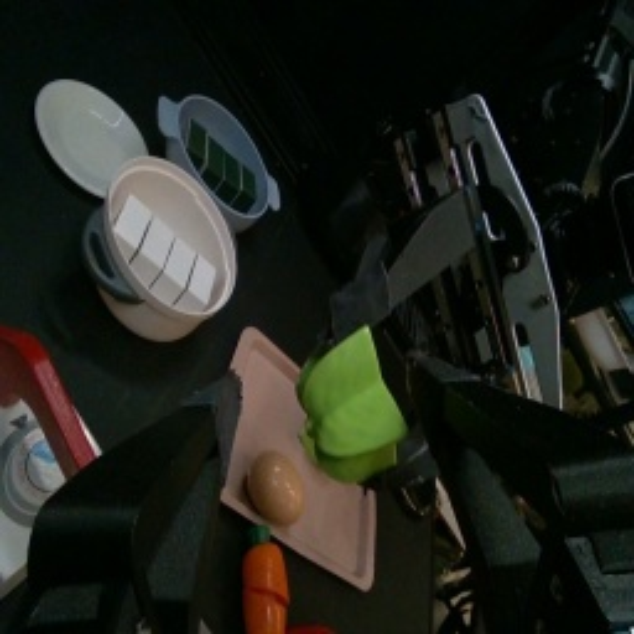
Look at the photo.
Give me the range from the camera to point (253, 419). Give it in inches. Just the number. 14.3
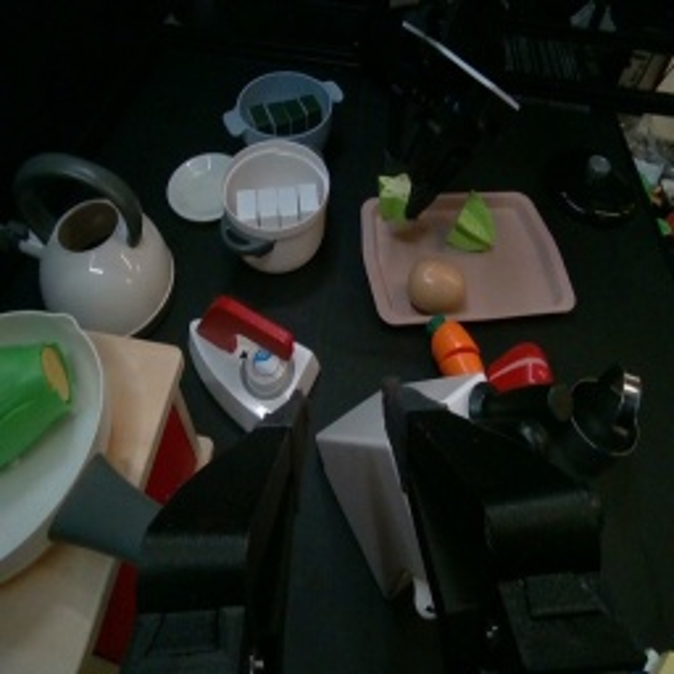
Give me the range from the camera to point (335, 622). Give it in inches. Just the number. 11.3
